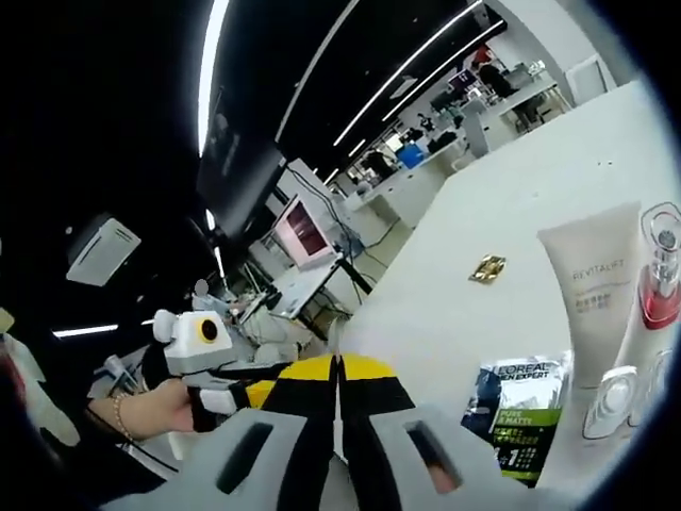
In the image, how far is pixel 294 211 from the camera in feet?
2.495

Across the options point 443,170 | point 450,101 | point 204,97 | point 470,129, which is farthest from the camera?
point 450,101

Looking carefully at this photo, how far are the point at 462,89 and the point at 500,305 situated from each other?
5.234 m

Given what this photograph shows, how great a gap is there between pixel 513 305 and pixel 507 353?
0.263ft

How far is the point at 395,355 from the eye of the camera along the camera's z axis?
0.364 m

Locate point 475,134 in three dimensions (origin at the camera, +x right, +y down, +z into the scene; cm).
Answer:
(125.3, -110.9, 154.8)

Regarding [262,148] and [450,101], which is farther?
[450,101]

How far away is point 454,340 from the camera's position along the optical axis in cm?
28.7

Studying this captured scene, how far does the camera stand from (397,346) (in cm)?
37.9

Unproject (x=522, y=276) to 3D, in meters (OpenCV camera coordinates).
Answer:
(0.285, 0.030, 0.259)

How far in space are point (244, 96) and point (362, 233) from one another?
2.890m

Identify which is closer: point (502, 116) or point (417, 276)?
point (417, 276)

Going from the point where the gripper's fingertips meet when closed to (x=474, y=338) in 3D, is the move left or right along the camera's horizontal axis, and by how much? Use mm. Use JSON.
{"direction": "right", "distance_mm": 181}

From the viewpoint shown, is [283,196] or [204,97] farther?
[204,97]

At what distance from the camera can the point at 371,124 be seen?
16.229 feet

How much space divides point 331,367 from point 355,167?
5672 millimetres

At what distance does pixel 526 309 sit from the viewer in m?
0.216

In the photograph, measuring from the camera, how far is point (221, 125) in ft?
1.883

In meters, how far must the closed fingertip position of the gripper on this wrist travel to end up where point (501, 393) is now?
0.190

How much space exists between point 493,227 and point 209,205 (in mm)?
1118

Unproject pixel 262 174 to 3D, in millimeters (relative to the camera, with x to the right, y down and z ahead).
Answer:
(-222, -244, 609)

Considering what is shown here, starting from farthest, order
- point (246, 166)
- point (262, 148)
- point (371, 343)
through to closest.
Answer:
point (246, 166) → point (262, 148) → point (371, 343)

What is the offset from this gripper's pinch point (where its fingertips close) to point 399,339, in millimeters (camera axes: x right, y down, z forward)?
(106, 100, 266)

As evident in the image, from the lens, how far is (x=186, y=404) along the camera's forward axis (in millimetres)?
167

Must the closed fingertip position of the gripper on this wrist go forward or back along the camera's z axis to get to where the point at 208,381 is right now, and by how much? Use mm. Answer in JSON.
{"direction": "forward", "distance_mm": 28}

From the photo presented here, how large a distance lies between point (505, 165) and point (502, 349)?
69.8 centimetres

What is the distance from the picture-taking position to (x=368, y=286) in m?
0.926
